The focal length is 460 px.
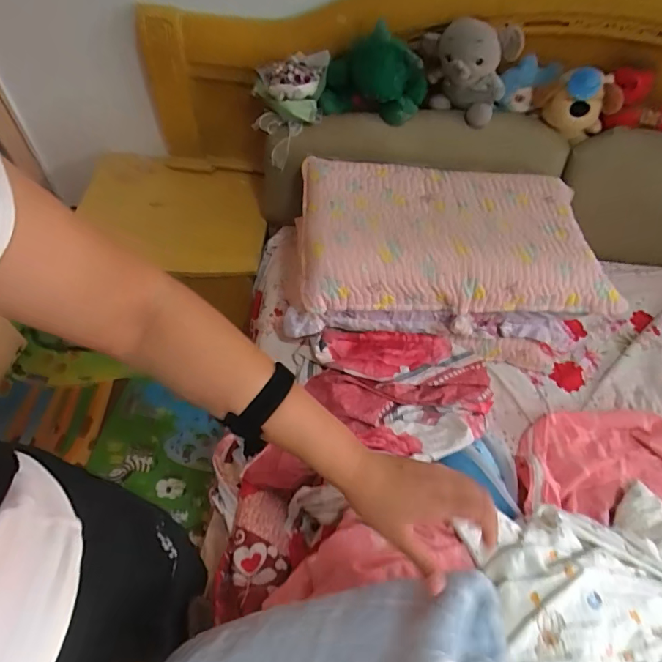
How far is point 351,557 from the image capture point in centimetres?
67.6

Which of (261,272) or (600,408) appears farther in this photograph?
(261,272)

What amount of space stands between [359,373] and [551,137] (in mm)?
843

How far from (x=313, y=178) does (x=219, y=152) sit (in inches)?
19.29

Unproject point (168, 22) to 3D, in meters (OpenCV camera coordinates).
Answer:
(-0.414, -0.784, 1.161)

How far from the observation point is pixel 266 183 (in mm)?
1407

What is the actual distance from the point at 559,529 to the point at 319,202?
80.9 cm

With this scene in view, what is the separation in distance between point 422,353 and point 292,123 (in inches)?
26.68

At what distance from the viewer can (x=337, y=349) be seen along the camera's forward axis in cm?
109.7

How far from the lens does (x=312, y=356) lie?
109.3cm

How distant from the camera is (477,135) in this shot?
4.023 feet

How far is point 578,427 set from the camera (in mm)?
1083

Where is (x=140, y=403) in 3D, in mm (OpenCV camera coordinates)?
(-645, 245, 1550)

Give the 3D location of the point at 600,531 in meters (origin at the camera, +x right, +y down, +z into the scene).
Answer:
(0.453, 0.337, 0.770)

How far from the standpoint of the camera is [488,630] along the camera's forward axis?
45.2 cm

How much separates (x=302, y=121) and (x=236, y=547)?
1.005 m

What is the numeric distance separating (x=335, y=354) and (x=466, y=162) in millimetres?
698

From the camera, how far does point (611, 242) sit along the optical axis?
135.8cm

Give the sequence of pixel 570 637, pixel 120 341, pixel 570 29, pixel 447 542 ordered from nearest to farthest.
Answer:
pixel 120 341, pixel 570 637, pixel 447 542, pixel 570 29

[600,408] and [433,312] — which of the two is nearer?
[433,312]

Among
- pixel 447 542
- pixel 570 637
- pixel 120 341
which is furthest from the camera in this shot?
pixel 447 542

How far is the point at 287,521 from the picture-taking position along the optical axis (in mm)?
854
